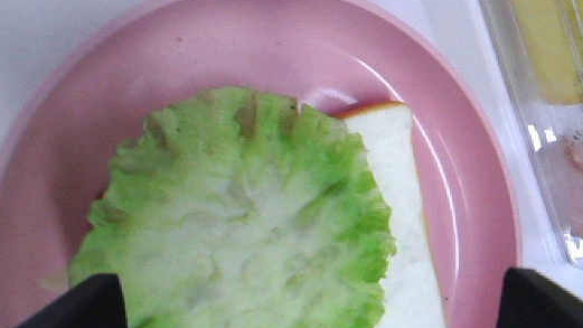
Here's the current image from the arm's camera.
TCP approach distance the plate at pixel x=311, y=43 (mm): 121
the plate in-plane gripper correction (mm; use signs: + is left and down): -2, -40
